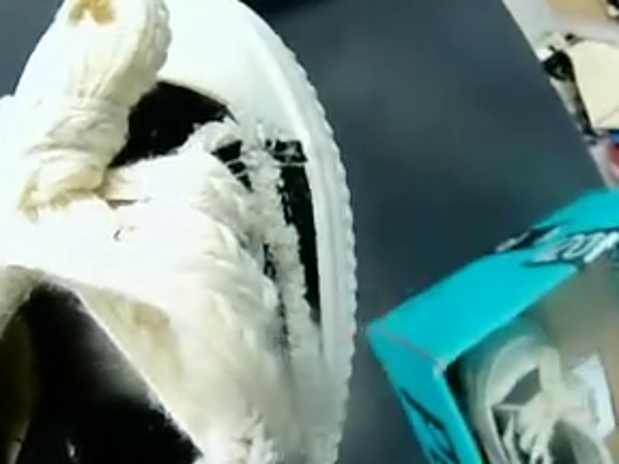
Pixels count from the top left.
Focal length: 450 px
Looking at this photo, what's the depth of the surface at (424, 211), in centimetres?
About 39.4cm
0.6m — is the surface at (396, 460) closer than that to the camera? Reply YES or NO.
YES
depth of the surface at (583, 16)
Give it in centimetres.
About 124.8cm
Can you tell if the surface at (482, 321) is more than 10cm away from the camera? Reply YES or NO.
YES
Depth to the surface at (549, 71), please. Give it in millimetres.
About 1237mm
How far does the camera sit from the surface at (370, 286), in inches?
About 15.0in
